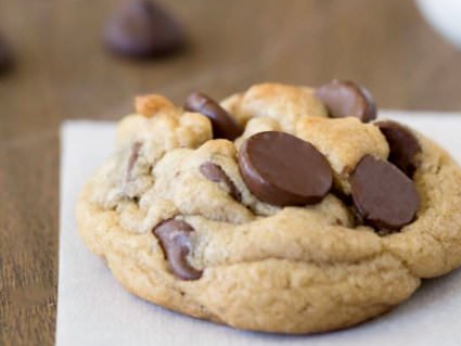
> How wide does the melted chocolate chip near (284, 169) measure? I need it in cm. Just the number.
1.6
> The melted chocolate chip near (284, 169) is how far from the camera? I need it in cm. Just the number.
30.4
> depth of the golden brown cookie near (276, 210)
I need it in cm. Just the number.
30.3
